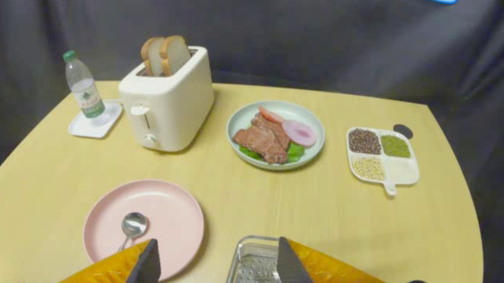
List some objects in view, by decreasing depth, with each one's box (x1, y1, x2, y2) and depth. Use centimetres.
clear plastic bottle: [63, 50, 107, 125], 51.2 cm
plate of food: [226, 100, 325, 170], 48.6 cm
bread slice: [160, 35, 191, 76], 47.4 cm
bread slice: [140, 37, 165, 76], 46.8 cm
white toaster: [118, 46, 215, 152], 44.8 cm
white divided dish: [346, 127, 420, 196], 42.7 cm
pink plate: [84, 179, 204, 281], 40.7 cm
metal spoon: [118, 212, 148, 252], 39.3 cm

